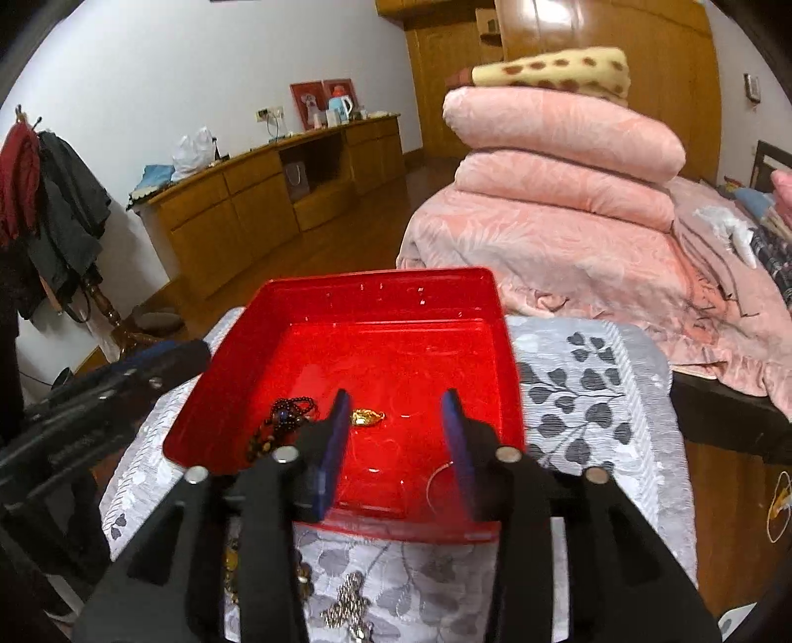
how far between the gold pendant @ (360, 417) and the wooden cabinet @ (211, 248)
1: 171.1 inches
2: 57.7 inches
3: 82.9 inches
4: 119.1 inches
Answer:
2
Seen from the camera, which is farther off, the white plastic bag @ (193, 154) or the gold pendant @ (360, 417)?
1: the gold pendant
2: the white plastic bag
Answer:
2
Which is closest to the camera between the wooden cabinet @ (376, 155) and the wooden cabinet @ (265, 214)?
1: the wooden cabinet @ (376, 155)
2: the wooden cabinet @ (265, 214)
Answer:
2
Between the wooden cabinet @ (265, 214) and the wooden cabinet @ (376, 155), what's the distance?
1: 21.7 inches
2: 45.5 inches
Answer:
2
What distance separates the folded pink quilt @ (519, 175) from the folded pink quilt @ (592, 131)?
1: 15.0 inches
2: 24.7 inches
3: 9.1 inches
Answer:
3
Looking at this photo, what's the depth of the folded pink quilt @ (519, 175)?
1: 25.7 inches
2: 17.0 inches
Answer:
1
